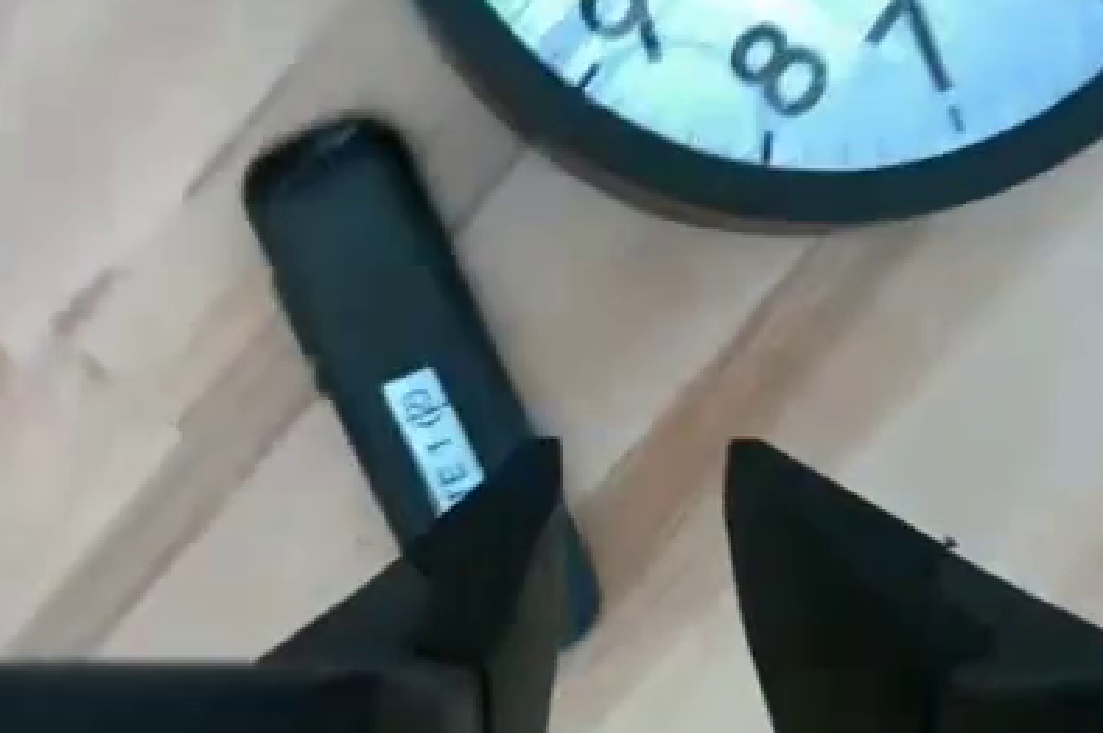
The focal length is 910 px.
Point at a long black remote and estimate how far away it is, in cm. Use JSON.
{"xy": [373, 289], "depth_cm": 23.5}
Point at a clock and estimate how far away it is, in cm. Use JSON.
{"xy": [816, 18], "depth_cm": 21.1}
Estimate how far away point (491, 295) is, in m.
0.252
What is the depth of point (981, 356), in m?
0.258
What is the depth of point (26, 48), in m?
0.244
